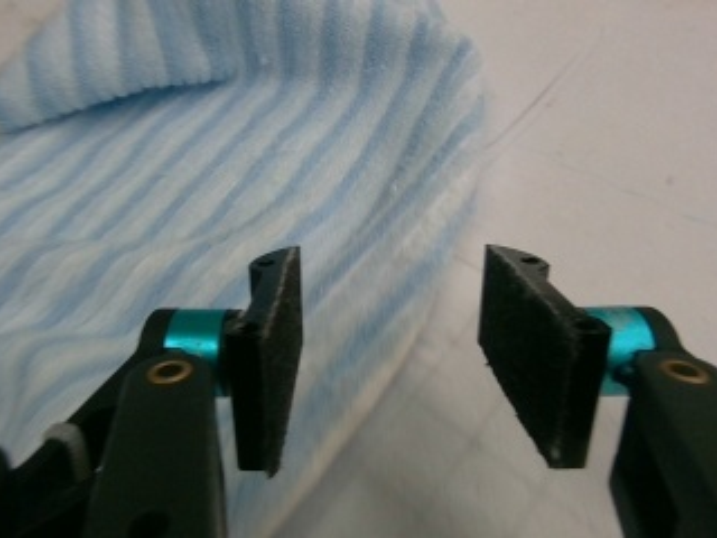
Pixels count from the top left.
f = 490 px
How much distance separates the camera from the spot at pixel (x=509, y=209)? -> 0.173 meters
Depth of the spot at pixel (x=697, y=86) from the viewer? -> 0.200 meters
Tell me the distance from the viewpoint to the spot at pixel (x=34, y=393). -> 0.148 meters
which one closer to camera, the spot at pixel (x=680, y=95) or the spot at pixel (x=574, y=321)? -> the spot at pixel (x=574, y=321)
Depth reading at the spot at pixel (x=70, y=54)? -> 0.215 meters
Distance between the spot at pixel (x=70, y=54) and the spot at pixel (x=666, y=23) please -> 0.273 meters
